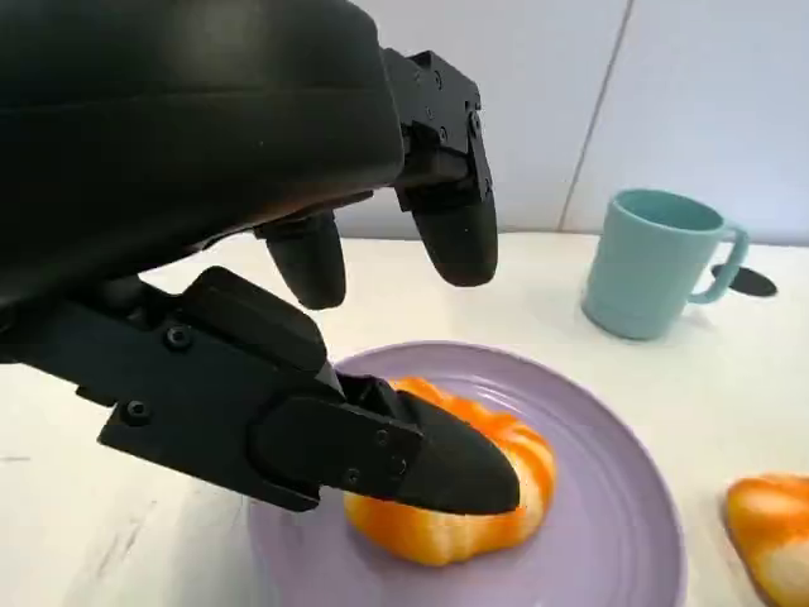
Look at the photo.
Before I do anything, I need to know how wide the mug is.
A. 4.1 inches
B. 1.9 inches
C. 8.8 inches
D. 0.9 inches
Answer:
A
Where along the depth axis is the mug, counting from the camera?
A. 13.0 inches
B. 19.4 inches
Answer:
A
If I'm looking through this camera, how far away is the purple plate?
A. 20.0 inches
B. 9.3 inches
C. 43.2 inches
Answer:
B
